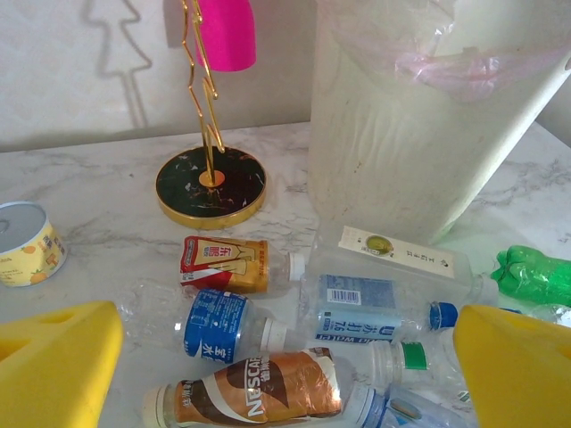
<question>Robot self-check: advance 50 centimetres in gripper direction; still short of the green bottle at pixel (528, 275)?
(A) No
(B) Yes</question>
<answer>(A)</answer>
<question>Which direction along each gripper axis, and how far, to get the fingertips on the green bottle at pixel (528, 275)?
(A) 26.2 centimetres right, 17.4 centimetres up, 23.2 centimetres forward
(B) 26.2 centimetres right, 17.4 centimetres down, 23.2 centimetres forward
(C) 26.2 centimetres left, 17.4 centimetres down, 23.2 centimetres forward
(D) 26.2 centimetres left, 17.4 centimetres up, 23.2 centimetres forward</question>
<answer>(B)</answer>
